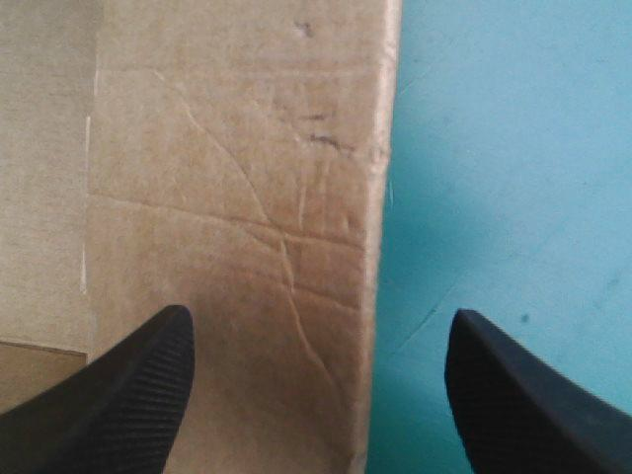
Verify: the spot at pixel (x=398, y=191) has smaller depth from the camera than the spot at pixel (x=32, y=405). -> Nope
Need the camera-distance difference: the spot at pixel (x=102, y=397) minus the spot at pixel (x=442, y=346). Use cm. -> -13.5 cm
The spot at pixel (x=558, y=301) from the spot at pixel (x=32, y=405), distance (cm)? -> 19.1 cm
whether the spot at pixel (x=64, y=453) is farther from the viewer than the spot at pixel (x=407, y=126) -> Nope
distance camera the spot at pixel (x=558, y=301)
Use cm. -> 20.2 cm
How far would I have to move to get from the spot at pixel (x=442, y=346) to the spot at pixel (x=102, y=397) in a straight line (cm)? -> 16.4 cm
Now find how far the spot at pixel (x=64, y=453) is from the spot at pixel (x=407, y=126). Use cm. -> 17.6 cm
